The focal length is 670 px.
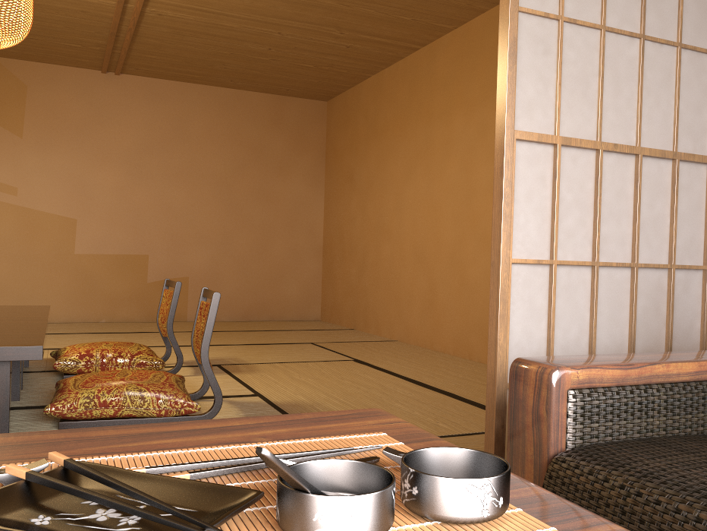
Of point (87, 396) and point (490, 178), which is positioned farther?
point (490, 178)

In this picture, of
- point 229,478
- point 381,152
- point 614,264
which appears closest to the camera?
point 229,478

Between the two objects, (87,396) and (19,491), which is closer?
(19,491)

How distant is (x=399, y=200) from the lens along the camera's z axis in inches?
235

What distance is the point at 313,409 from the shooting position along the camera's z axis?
10.2 feet

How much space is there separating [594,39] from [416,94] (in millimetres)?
2587

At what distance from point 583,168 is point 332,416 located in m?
2.63

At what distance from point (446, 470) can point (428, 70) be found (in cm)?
534

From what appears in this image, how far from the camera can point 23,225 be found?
6501 millimetres

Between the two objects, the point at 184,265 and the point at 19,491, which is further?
the point at 184,265

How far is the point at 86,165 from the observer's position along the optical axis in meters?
6.71

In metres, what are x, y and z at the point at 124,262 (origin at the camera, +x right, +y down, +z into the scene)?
(-2.33, -0.03, 6.87)

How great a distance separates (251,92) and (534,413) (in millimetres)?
6725

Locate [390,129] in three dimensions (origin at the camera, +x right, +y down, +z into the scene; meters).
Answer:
(0.34, -1.25, 6.19)

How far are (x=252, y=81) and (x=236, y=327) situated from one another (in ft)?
8.24

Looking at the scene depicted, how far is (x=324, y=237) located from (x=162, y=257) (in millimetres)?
1789

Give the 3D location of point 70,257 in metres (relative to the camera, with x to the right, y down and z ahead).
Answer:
(-2.78, -0.07, 6.67)

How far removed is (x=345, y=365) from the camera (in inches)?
176

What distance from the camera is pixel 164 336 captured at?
13.8ft

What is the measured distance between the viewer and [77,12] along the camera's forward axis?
16.9ft

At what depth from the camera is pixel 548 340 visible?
5.34 feet

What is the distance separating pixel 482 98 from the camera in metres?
4.82

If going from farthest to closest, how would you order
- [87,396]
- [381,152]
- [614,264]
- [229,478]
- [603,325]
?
1. [381,152]
2. [603,325]
3. [87,396]
4. [614,264]
5. [229,478]
